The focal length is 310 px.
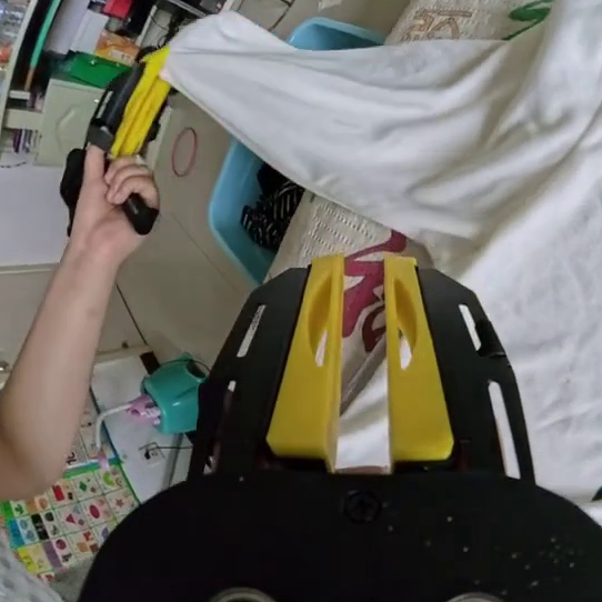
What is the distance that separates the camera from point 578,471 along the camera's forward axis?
21.9cm

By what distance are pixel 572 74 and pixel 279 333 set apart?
1.087 feet

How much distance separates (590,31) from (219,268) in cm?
143.7

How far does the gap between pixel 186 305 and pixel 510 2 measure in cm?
172.6

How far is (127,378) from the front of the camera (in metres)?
1.65

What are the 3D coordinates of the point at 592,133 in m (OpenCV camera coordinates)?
(0.240, -0.140, 0.162)

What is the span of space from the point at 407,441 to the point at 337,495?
2.0 cm

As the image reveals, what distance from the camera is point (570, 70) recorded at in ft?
0.53

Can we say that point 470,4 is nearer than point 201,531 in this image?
No

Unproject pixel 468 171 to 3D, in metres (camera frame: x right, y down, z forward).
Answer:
(0.152, -0.121, 0.247)

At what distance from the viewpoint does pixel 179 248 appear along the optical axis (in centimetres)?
161.4

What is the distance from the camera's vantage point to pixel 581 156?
0.17 meters

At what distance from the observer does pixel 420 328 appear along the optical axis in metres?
0.08

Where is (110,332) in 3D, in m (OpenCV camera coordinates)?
(-1.270, 0.225, 1.927)

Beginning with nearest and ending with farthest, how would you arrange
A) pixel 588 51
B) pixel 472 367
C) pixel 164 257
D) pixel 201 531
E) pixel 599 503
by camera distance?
pixel 201 531 < pixel 472 367 < pixel 588 51 < pixel 599 503 < pixel 164 257

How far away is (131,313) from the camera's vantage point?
210.7 cm

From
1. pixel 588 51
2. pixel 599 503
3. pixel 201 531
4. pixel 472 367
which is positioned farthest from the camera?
pixel 599 503

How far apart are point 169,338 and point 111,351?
0.37 m

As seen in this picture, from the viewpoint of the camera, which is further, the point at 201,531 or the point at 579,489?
the point at 579,489

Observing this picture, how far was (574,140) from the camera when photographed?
0.18 metres

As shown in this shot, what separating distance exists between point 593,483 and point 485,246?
297mm

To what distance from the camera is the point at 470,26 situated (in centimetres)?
21.9
